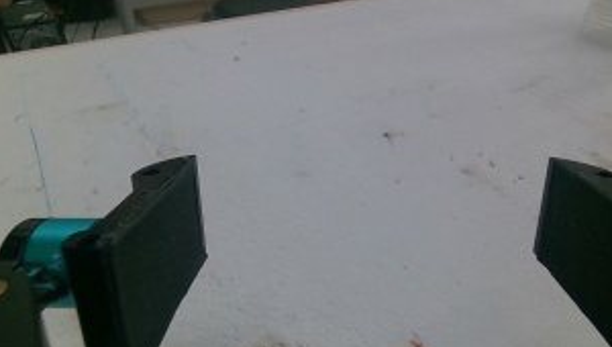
Prompt: Depth reading at point [547, 80]?
a) 0.64 meters
b) 0.33 meters
Response: b

Prompt: Could you check which is nearer to the camera, point [480, 182] or point [243, 96]?
a) point [243, 96]
b) point [480, 182]
Response: b

Prompt: Quick one: point [131, 68] or point [610, 311], which is farther out from the camera?
a) point [131, 68]
b) point [610, 311]
Response: a

Prompt: Compute the depth of point [251, 117] in camera coordinates.
a) 0.77 meters
b) 0.27 meters
c) 0.46 meters
d) 0.16 meters
Response: b

Prompt: Tell me the distance from the viewpoint to point [580, 317].
a) 0.09 meters
b) 0.15 meters
c) 0.26 meters
d) 0.05 meters
Response: b

